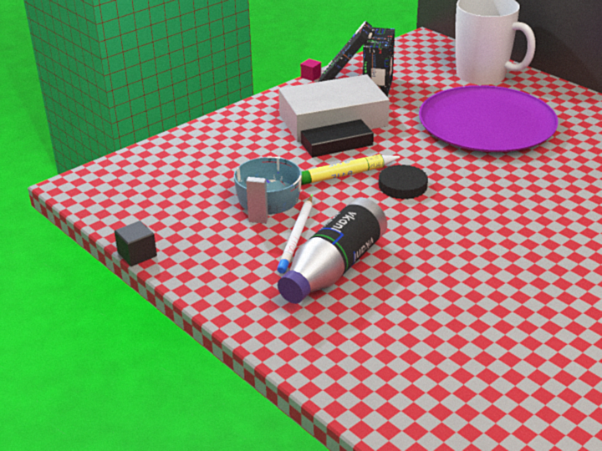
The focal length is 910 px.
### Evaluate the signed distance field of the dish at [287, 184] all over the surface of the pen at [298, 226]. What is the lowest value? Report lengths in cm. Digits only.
1.0

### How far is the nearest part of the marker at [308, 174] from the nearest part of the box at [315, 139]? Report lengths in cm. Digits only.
4.2

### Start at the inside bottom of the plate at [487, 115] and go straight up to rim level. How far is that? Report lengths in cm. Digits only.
1.0

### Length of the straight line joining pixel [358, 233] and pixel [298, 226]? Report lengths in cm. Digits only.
9.2

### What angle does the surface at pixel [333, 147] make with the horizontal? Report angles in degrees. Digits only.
90

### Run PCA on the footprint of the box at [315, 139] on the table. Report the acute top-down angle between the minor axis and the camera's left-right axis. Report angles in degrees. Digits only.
70

